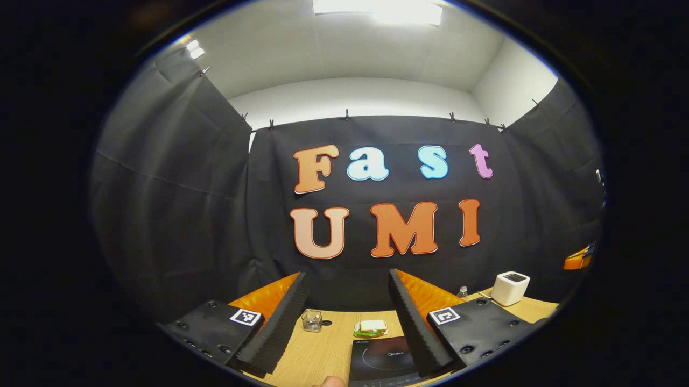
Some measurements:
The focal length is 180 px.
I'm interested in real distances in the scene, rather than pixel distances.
### I'd like to know the distance between the spot at (425,314) and the spot at (226,221). Tell me briefly.
I get 88.5 cm.

### Roughly how far is the spot at (282,203) from the spot at (328,251) in the actual scene? Tell me briefly.
My estimate is 39.5 cm.

### distance from camera to the spot at (328,251)? Tell me briefly.
81.7 cm or so.

### When you look at this photo, can you tell me which of the two, the spot at (222,273) or the spot at (282,203), is positioned farther away from the camera that took it? Tell me briefly.
That's the spot at (282,203).

### Based on this photo, what's the distance between the spot at (252,86) and the spot at (222,273)? Tell me briefly.
My estimate is 319.5 cm.

### In terms of distance to the camera, which is greater: the spot at (425,314) or the spot at (226,221)? Tell me briefly.
I'd go with the spot at (226,221).

